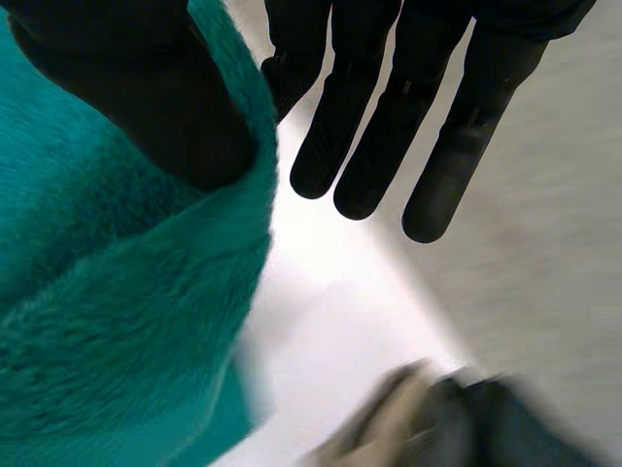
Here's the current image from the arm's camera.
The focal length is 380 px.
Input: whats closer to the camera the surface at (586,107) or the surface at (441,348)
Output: surface at (586,107)
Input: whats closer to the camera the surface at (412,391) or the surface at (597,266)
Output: surface at (412,391)
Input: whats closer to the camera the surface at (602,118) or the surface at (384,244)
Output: surface at (602,118)
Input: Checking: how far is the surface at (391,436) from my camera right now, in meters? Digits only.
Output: 0.287
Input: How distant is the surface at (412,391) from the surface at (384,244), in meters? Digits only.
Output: 0.318
